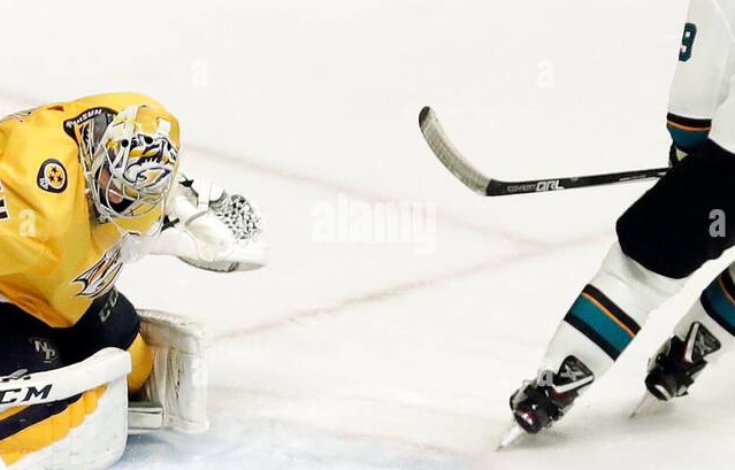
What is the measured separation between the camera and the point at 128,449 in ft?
22.9

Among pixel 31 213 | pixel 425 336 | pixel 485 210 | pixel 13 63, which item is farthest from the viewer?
pixel 13 63

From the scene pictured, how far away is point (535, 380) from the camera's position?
702 cm

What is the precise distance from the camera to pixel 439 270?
903cm

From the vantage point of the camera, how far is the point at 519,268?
29.8ft

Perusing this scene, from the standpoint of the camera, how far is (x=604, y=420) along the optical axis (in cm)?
740

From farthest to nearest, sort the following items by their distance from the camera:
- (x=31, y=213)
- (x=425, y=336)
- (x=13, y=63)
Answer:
(x=13, y=63) → (x=425, y=336) → (x=31, y=213)

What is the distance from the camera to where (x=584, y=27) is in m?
12.4

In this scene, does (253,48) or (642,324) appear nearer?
(642,324)

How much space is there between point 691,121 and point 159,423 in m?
1.01

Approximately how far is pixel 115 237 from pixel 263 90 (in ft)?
15.5

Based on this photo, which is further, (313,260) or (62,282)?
(313,260)

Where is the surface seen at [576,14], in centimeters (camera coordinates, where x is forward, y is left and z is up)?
(1261, -60, 64)

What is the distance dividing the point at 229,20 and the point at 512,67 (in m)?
1.00

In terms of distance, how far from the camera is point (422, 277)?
8.94 meters

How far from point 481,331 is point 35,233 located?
85.6 inches

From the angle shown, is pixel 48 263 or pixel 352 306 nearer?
pixel 48 263

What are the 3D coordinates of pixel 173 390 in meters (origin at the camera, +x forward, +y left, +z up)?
(7.15, 0.32, -0.25)

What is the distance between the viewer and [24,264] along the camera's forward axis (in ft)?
20.8

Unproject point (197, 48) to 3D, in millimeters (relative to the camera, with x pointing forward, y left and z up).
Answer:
(12006, 468, 512)

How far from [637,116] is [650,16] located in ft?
4.94

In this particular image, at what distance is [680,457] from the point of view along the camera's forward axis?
7039mm

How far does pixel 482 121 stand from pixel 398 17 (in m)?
1.58
